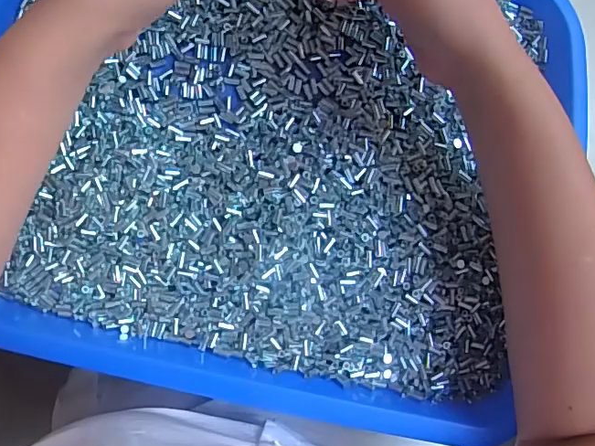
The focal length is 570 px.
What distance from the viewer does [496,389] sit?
34.0cm

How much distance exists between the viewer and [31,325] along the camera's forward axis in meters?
0.303

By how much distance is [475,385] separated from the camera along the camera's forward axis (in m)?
0.339

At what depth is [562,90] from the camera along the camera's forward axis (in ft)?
1.110

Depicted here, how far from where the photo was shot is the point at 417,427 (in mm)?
321

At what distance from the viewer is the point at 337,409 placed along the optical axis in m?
0.316

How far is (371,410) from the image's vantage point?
320mm
